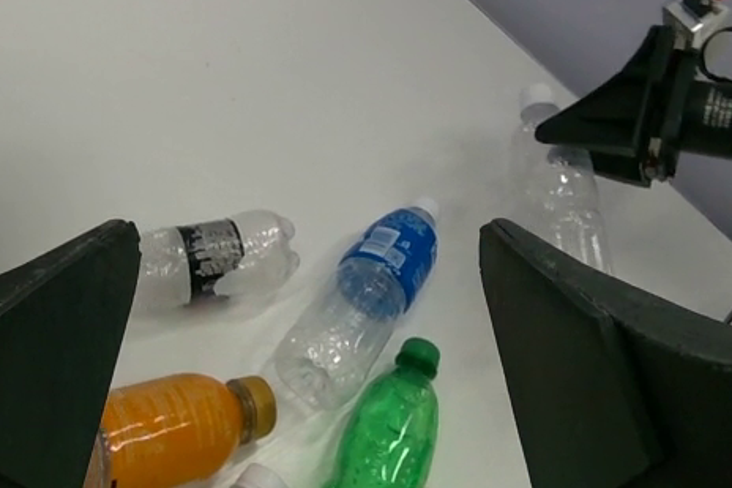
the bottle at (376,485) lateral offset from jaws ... 3 cm right
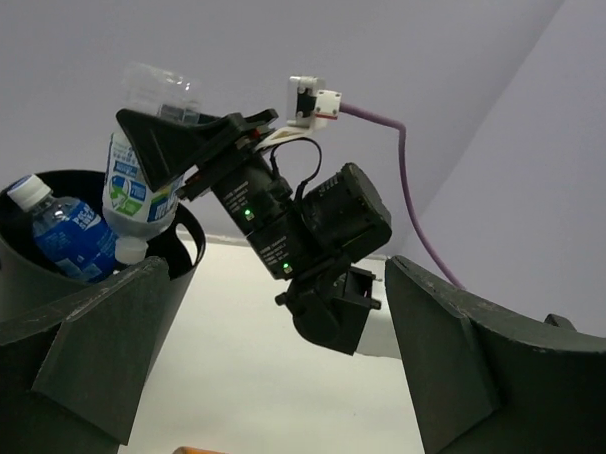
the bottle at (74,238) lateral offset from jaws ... 20 cm left
